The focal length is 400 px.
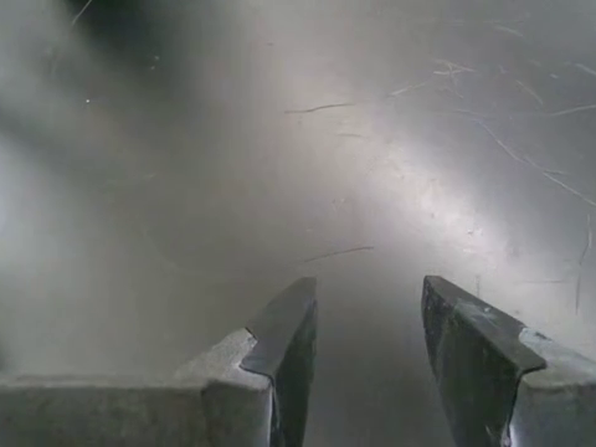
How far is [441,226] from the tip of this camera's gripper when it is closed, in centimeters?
9.7

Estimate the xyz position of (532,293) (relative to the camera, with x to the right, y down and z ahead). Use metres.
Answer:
(0.104, 0.031, 0.170)

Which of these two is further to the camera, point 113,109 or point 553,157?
point 113,109

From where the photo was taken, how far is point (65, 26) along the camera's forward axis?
0.974ft

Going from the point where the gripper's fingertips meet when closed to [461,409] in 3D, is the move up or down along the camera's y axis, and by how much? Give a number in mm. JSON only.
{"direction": "down", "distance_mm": 18}

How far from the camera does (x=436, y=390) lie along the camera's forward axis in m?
0.168

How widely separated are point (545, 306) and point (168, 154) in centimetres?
21.2

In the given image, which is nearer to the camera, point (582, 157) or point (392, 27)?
point (582, 157)

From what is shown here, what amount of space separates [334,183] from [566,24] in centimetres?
15.1

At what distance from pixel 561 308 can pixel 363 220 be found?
0.316 feet

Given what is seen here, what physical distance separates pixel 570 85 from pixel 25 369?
0.319m

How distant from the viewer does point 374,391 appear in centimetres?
17.4

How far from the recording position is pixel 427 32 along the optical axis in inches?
8.79

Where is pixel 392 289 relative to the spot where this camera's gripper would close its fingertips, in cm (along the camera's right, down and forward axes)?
(2.6, 1.2, 7.8)

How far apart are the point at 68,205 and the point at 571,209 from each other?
0.271 metres

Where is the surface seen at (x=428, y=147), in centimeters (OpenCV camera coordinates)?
(6.7, -3.9, 20.2)

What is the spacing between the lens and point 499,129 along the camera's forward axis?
0.196 meters

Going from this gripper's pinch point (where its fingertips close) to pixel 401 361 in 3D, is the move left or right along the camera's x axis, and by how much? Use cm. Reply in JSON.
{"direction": "right", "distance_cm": 2.8}

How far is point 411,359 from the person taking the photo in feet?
0.573

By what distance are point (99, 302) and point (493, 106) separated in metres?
0.232

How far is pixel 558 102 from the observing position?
192 millimetres

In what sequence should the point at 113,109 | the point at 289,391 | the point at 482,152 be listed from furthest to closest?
1. the point at 113,109
2. the point at 482,152
3. the point at 289,391

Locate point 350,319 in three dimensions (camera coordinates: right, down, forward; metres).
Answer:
(0.025, 0.045, 0.186)

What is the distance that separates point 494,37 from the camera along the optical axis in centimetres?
21.2

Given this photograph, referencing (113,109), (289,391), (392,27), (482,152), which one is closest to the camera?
(289,391)

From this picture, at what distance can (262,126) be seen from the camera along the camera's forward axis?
0.231m

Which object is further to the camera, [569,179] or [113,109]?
[113,109]
